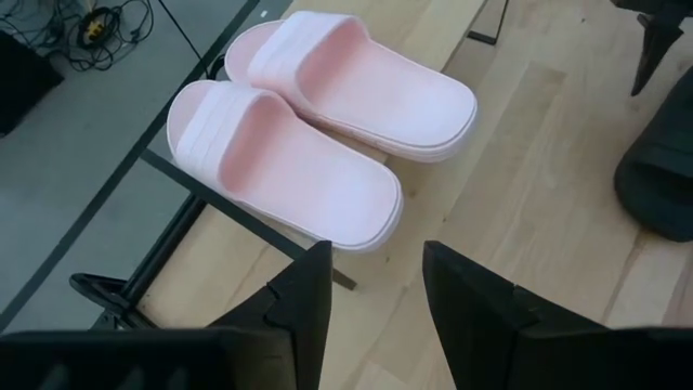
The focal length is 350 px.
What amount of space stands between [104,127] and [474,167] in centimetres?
195.9

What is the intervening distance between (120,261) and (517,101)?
1639 millimetres

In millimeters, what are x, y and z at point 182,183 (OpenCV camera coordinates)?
(-143, -13, 300)

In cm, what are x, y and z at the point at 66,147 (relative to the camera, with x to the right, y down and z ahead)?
(-144.7, -25.8, 177.5)

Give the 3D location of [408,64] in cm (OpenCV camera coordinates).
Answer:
(5.1, -11.6, 30.2)

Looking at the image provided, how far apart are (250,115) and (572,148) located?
1.267ft

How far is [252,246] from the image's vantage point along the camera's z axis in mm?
456

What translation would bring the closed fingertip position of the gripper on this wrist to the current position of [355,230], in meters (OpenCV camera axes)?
(-0.005, 0.005, 0.160)

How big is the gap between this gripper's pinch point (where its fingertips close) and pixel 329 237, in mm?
166

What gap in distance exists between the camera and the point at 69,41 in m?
2.04

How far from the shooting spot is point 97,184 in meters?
1.66

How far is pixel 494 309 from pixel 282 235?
228 millimetres

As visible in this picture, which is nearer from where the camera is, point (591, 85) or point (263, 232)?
point (263, 232)

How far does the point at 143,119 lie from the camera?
1.73 m

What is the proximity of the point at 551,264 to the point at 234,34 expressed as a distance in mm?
1892

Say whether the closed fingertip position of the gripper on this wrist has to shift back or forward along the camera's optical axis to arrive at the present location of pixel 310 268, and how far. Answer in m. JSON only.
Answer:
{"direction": "back", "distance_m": 0.025}

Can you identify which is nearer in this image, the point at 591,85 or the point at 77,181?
the point at 591,85

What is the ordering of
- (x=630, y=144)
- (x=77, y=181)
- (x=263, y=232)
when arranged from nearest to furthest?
(x=263, y=232), (x=630, y=144), (x=77, y=181)

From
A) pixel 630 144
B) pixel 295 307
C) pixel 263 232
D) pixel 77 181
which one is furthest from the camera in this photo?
pixel 77 181

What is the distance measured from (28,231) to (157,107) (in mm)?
835

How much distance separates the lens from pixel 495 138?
1.487ft

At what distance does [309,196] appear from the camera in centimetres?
28.5

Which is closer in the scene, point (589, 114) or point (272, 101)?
point (272, 101)

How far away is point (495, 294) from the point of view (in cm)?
7.1

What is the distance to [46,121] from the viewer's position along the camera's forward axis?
6.111 ft

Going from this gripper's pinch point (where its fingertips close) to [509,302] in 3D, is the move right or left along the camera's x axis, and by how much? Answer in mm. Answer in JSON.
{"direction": "right", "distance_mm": 21}

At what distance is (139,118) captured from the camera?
1743 millimetres
